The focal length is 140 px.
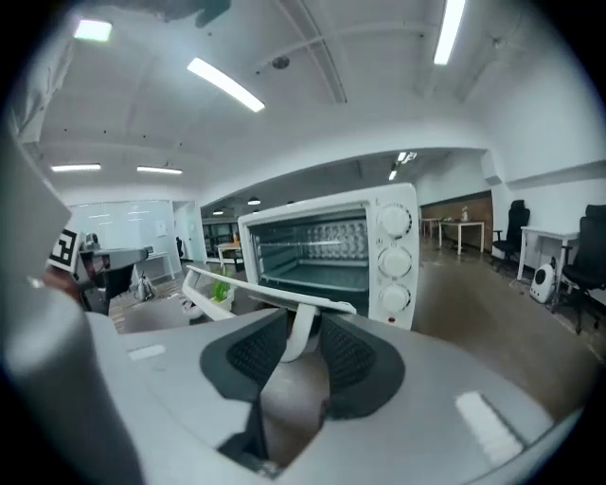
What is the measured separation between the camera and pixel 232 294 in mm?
418

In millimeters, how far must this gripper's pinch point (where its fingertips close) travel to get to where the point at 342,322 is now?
39

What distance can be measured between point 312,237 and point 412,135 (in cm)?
273.6

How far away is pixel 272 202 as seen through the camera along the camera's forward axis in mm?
5018

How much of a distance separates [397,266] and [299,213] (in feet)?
0.66

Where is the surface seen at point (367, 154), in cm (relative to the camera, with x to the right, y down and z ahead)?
(110.3, -149.4, 215.7)

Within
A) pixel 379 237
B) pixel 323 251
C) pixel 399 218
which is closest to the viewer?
pixel 399 218

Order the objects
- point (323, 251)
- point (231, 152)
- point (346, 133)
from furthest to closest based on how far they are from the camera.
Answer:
point (231, 152), point (346, 133), point (323, 251)

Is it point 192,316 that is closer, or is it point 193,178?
point 192,316

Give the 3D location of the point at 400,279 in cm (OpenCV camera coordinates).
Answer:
(15.4, 6.4, 20.1)

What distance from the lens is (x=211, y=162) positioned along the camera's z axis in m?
3.60

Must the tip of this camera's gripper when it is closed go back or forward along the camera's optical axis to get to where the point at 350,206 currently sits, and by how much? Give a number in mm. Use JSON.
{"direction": "forward", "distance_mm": 125}

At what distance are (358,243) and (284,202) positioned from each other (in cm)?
476.5

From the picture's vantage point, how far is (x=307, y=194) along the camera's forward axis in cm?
474.7

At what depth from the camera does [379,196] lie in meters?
0.20

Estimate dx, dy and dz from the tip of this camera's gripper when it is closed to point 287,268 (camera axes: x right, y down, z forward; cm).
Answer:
(-5.7, 5.1, 40.6)

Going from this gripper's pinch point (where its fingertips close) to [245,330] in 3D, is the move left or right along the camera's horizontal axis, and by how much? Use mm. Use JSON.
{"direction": "left", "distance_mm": 26}

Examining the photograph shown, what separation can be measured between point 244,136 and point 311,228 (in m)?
3.74

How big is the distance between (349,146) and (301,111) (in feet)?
4.12

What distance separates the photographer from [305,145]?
2.50 meters

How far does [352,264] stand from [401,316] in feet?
0.86

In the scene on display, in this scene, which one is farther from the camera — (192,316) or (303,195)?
(303,195)

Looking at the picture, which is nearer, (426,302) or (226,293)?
(426,302)

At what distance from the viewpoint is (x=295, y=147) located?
2.58 metres

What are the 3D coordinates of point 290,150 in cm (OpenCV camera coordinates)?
(-29.9, -185.2, 263.6)

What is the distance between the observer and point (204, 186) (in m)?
3.97

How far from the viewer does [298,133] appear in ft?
8.09
